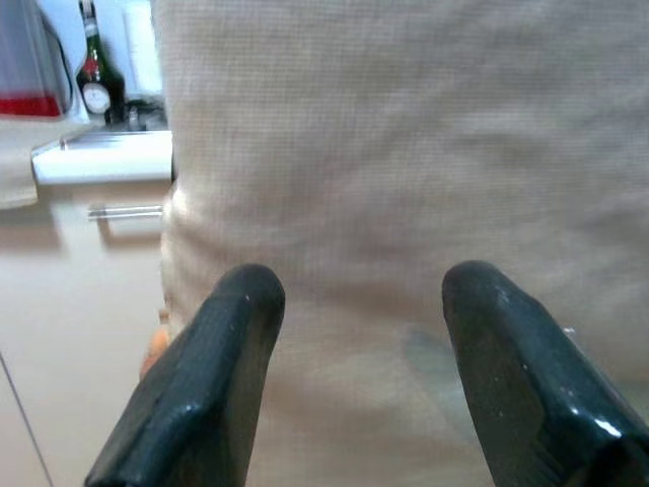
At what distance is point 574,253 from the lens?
0.529ft

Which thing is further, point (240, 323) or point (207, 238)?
point (207, 238)

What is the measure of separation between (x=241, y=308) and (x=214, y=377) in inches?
0.65

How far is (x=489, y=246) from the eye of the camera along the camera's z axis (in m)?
0.156

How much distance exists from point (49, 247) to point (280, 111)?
0.607m

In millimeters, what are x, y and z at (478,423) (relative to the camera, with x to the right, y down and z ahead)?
(31, 37, 85)

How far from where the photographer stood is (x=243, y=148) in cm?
13.8

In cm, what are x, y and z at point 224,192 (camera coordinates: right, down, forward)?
(-3.6, -1.8, 14.6)

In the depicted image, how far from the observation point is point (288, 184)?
14.3cm

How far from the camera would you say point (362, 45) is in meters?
0.128

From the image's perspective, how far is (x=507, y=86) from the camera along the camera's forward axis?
0.449ft

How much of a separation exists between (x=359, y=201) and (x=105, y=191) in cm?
56.5

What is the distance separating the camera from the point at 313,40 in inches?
5.04

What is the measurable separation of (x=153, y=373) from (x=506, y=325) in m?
0.059

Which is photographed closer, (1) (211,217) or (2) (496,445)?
(2) (496,445)

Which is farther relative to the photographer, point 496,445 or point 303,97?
point 303,97

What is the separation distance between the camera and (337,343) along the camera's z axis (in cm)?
16.9
